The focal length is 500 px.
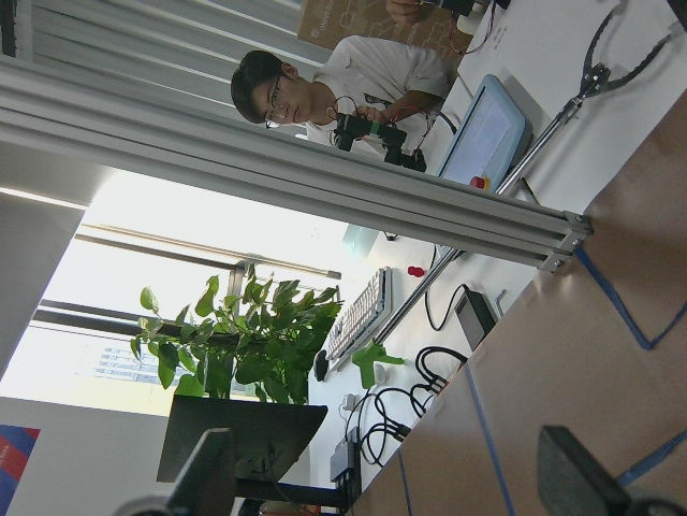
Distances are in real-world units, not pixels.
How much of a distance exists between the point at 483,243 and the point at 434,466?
37.7cm

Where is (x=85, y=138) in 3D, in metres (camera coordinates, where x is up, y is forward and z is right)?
(0.097, 0.404, -0.211)

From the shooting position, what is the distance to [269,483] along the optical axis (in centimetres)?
117.9

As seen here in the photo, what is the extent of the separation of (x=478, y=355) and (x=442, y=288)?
0.979ft

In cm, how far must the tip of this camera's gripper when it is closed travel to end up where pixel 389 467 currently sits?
77.1

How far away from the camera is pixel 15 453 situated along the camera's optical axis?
7.486 ft

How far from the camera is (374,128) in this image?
116.5cm

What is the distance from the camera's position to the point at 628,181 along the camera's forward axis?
48.2 cm

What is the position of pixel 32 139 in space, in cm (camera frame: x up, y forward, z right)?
(9.6, 40.3, -25.3)

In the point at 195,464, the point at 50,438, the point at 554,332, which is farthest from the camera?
the point at 50,438

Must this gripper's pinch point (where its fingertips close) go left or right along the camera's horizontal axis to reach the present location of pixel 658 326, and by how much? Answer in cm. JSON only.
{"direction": "right", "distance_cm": 25.3}

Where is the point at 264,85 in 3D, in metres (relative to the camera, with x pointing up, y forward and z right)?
(0.520, 1.505, -0.245)

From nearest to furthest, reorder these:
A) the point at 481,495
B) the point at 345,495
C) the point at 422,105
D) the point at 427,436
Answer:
the point at 481,495
the point at 427,436
the point at 345,495
the point at 422,105

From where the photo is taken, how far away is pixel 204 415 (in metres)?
1.011

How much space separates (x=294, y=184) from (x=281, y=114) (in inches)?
46.60

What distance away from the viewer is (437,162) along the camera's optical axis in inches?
44.18

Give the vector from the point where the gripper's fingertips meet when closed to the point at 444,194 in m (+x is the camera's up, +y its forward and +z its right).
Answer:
(0.117, 0.306, 0.081)

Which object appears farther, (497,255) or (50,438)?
(50,438)

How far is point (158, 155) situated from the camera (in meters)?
0.420

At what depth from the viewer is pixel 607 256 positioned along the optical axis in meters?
0.489

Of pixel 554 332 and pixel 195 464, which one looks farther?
pixel 554 332

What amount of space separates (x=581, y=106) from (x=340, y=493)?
97.7 cm

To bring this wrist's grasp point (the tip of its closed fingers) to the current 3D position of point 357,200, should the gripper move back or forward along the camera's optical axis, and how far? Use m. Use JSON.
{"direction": "forward", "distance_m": 0.303}

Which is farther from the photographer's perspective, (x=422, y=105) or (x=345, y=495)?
(x=422, y=105)

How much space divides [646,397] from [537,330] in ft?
0.513

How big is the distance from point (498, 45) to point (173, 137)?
76.1cm

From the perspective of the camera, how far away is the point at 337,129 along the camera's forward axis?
118.9cm
